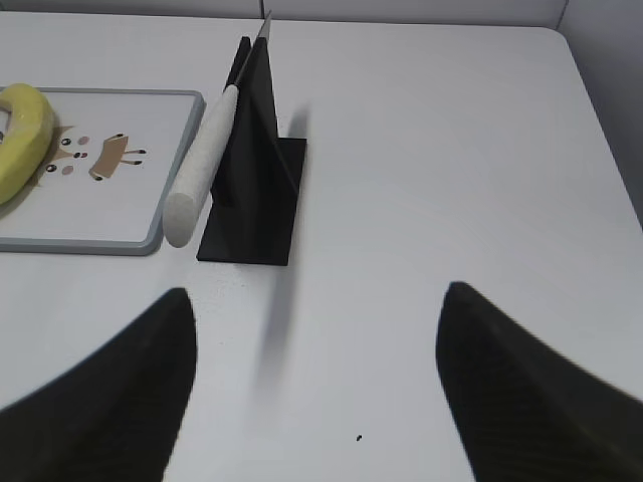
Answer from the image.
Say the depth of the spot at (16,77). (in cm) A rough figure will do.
Maybe 59 cm.
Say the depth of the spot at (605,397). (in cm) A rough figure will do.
Maybe 7 cm.
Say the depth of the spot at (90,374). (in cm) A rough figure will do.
Maybe 8 cm.
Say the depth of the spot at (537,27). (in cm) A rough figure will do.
Maybe 64 cm.
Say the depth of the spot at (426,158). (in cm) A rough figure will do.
Maybe 50 cm.
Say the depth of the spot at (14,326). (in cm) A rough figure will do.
Maybe 39 cm.
